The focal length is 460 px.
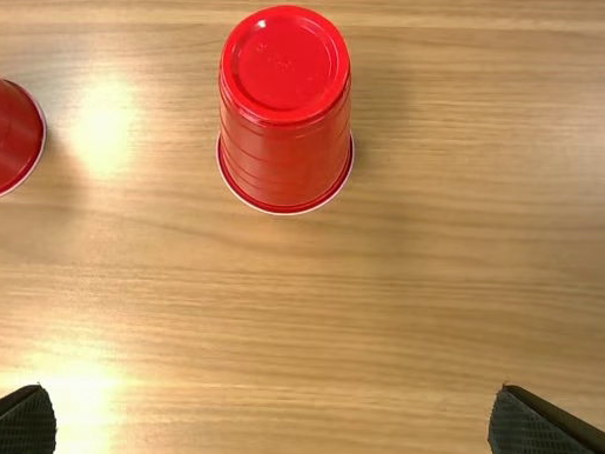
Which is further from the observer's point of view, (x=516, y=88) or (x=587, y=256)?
(x=516, y=88)

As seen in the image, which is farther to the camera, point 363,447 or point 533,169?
point 533,169

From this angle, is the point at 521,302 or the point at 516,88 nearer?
the point at 521,302

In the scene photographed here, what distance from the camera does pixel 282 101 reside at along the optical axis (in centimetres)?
21.8

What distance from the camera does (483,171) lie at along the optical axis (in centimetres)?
33.4

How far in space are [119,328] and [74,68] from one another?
0.200 m

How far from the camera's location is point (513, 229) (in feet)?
1.071

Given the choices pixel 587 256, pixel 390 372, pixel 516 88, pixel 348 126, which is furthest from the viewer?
pixel 516 88

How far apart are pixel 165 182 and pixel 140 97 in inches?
2.77

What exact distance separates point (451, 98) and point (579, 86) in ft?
0.311

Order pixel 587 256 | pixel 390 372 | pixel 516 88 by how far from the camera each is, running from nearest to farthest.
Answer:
pixel 390 372
pixel 587 256
pixel 516 88

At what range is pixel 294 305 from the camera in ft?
1.014

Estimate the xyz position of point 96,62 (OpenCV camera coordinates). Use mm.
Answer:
(-157, -125, 340)

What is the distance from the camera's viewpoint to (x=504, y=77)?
0.350m

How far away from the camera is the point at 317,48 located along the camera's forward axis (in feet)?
0.732

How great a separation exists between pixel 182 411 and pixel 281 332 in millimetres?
83

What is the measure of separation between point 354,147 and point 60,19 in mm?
249

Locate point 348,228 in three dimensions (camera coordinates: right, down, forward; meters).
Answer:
(0.031, 0.001, 0.322)

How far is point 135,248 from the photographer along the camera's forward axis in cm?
31.2

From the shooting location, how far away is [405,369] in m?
0.304

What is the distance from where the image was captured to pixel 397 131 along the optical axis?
33.8 centimetres

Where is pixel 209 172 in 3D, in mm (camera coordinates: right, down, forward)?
(-67, -39, 326)

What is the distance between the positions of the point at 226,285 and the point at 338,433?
0.402ft
